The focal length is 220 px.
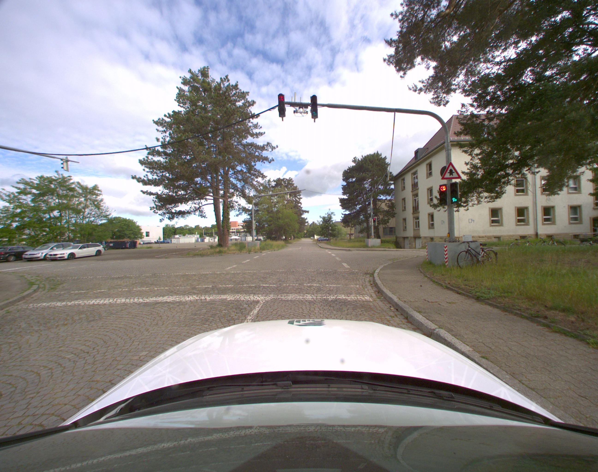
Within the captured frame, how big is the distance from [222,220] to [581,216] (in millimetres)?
41492

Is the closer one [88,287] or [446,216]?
[88,287]

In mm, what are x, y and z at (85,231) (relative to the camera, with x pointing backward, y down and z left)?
(-29846, -437, 29060)

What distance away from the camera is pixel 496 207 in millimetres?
26074

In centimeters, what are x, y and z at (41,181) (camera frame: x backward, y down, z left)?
(-2769, -644, 3236)

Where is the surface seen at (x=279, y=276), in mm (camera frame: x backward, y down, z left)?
(-8633, 1609, 916)

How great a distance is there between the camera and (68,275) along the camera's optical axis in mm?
11102

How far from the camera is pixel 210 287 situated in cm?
708

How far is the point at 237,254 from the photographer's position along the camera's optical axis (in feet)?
72.5

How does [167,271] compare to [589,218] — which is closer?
[167,271]

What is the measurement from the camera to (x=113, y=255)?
82.2ft

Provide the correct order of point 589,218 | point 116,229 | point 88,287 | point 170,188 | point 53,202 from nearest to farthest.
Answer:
point 88,287 < point 170,188 < point 589,218 < point 53,202 < point 116,229

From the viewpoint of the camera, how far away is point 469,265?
27.0 ft

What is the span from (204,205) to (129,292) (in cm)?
2261

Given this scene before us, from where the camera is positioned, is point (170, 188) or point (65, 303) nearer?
point (65, 303)

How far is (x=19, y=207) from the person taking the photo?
24459mm

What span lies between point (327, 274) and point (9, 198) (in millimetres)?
39920

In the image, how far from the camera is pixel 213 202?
86.7ft

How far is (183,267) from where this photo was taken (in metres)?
12.7

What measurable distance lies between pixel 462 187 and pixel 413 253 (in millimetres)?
5899

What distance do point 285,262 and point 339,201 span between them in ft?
112

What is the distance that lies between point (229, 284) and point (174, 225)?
24.6 metres

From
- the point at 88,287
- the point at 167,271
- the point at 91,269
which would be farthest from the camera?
the point at 91,269
